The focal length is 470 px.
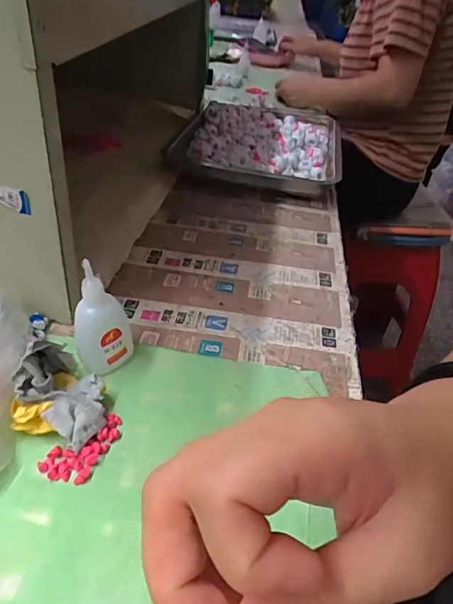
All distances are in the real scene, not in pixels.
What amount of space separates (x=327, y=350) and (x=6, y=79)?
31.9 centimetres

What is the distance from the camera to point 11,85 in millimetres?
306

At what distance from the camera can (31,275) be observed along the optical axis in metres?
0.40

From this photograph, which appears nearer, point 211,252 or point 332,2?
point 211,252

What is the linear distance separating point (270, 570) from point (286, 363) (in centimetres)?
29.0

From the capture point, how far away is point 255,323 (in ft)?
1.45

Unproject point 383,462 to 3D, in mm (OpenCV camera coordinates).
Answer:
(44, 45, 133)

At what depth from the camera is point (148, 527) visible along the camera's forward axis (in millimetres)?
134

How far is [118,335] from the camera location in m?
0.37

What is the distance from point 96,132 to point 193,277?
0.39 metres

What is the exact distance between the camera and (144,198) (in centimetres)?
58.4

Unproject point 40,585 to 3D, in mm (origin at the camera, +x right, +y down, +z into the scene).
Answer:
(-101, 153, 254)

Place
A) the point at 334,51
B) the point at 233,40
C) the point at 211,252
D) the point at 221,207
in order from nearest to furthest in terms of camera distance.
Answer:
the point at 211,252 < the point at 221,207 < the point at 334,51 < the point at 233,40

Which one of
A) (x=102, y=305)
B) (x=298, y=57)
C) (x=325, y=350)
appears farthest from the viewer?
(x=298, y=57)

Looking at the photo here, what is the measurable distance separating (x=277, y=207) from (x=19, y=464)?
1.399 ft

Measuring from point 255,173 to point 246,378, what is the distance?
1.063 feet

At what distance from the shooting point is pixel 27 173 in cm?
34.5

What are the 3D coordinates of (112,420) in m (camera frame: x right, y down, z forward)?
(-0.082, 0.085, 0.339)

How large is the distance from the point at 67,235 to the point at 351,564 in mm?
319

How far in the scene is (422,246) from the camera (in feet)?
3.11

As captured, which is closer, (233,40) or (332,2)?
(233,40)

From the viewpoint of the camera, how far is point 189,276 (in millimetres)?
498

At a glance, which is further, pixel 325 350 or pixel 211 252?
pixel 211 252
